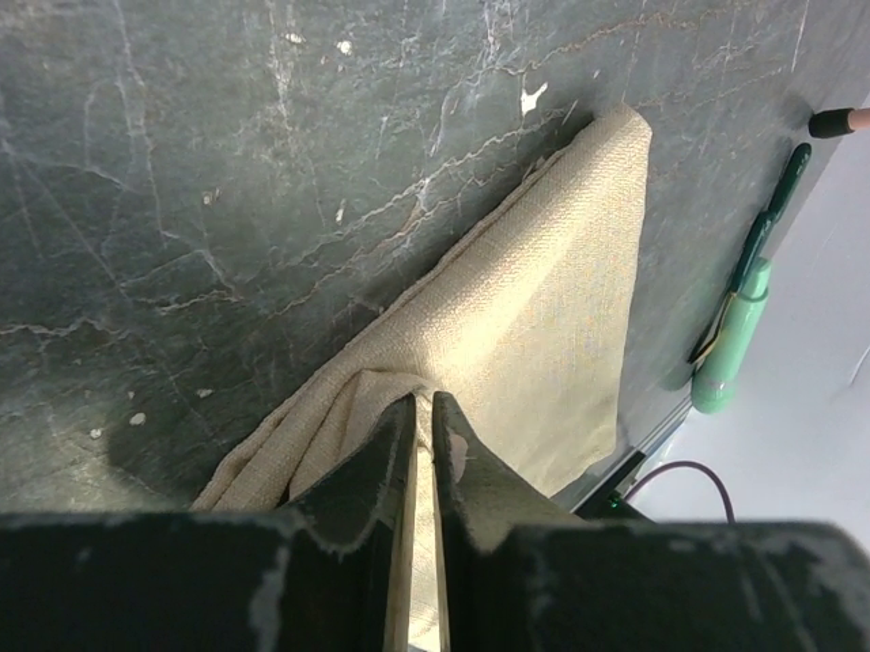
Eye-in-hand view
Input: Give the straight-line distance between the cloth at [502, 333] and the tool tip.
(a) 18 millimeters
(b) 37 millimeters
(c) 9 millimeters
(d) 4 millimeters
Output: (b)
